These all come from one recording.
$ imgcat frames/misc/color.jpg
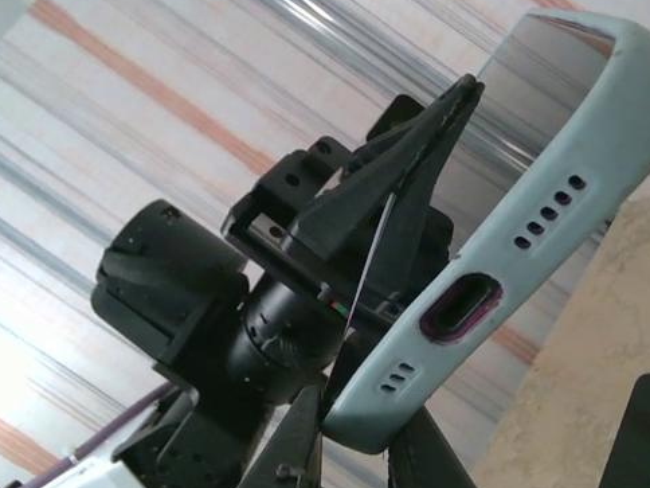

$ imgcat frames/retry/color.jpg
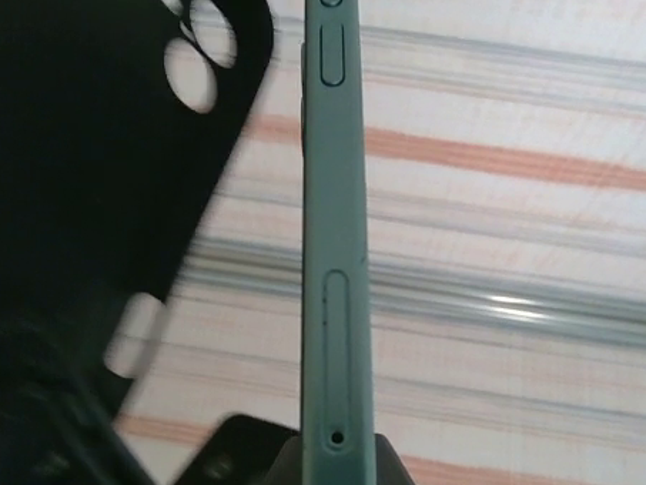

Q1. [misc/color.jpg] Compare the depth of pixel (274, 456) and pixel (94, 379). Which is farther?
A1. Pixel (94, 379) is farther.

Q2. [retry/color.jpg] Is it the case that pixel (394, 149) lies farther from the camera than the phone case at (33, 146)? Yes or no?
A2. Yes

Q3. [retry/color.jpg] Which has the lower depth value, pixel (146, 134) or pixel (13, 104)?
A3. That would be pixel (13, 104).

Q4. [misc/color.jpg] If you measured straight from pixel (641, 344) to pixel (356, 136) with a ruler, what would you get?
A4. I'd say 0.499m.

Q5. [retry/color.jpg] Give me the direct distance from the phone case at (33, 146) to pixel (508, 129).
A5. They're about 0.500m apart.

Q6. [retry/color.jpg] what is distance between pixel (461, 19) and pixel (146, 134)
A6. Best guess: 0.382m.

